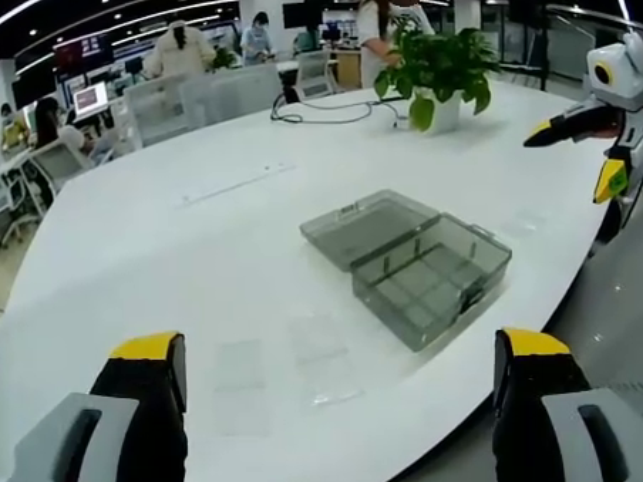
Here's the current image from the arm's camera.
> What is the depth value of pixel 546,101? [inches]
42.8 inches
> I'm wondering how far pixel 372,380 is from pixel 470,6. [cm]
632.1 centimeters
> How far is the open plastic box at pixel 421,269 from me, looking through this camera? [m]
0.365 meters
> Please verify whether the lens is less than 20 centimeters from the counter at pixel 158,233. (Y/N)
N
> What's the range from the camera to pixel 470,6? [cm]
381.2 centimeters
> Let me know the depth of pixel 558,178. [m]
0.498 meters
